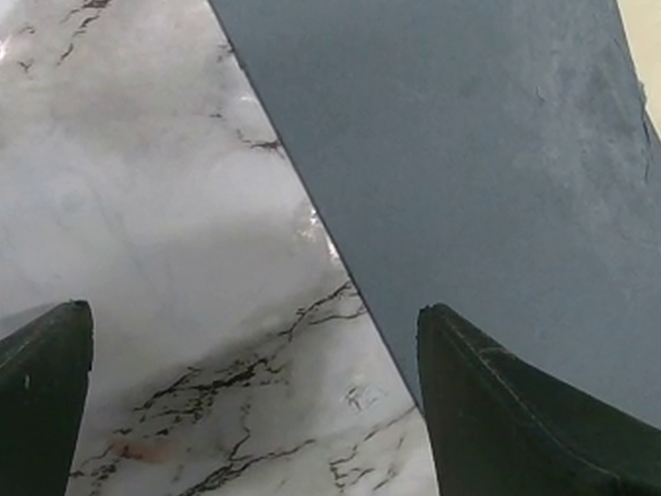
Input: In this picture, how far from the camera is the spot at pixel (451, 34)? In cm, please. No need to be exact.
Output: About 17 cm
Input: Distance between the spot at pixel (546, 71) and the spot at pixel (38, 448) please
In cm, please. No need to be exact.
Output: About 13 cm
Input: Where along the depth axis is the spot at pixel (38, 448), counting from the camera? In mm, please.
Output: About 117 mm
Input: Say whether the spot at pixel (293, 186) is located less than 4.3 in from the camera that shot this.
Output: No
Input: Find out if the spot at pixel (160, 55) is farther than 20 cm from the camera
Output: No
